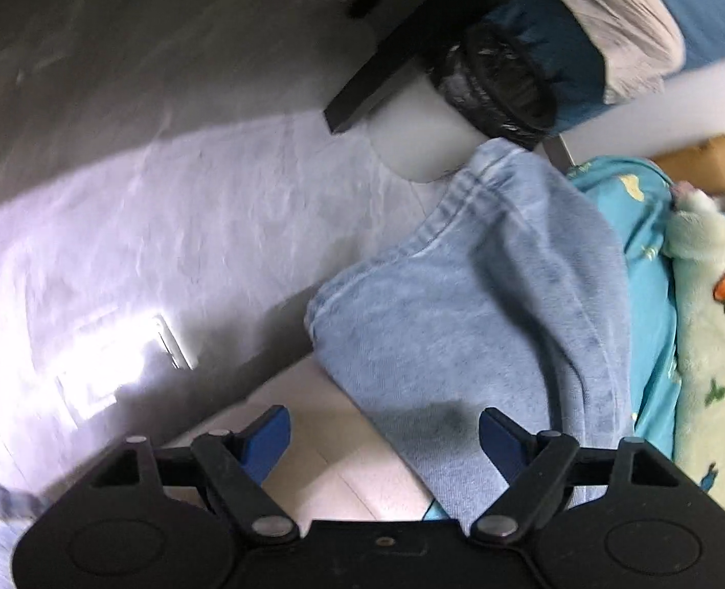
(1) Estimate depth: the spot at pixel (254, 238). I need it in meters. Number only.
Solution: 0.533
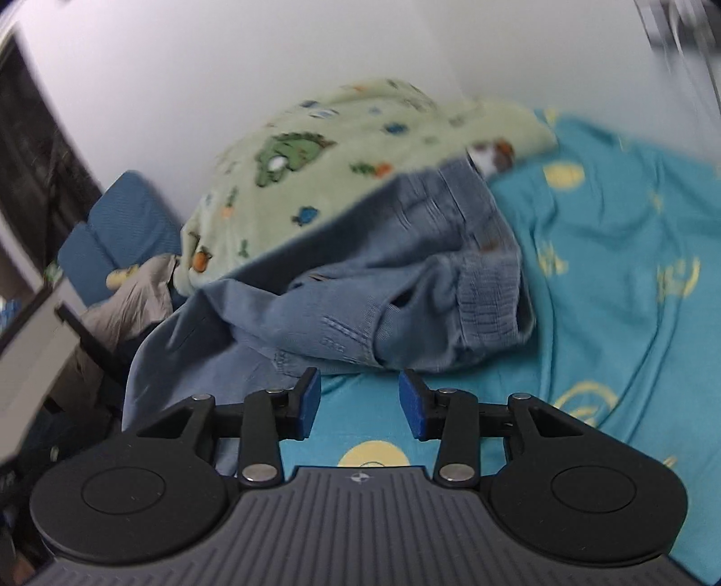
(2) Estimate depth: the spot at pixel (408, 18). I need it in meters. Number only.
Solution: 0.930
